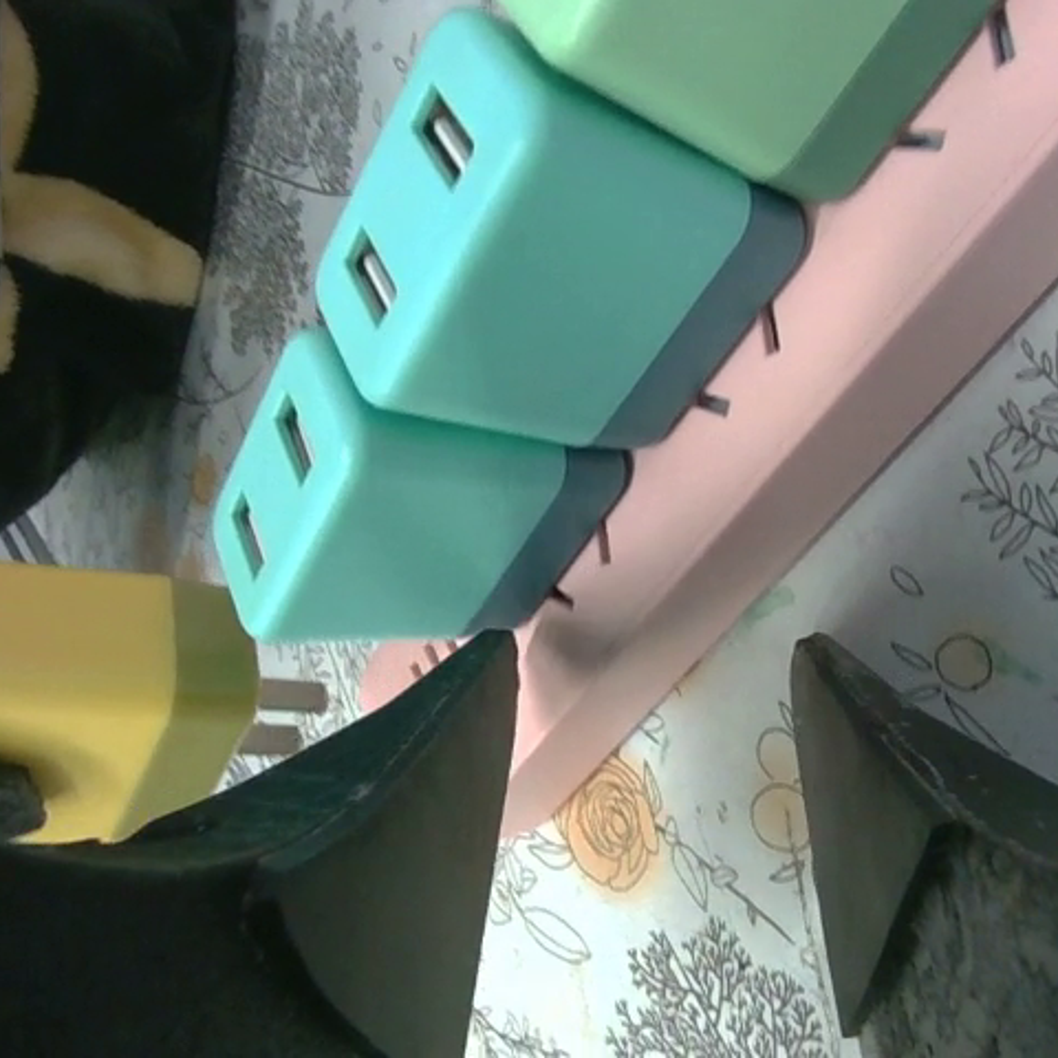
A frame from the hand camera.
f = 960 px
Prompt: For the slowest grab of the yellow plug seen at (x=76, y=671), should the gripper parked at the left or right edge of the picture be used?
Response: Right.

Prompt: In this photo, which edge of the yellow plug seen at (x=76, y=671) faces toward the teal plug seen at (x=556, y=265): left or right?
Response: Right.

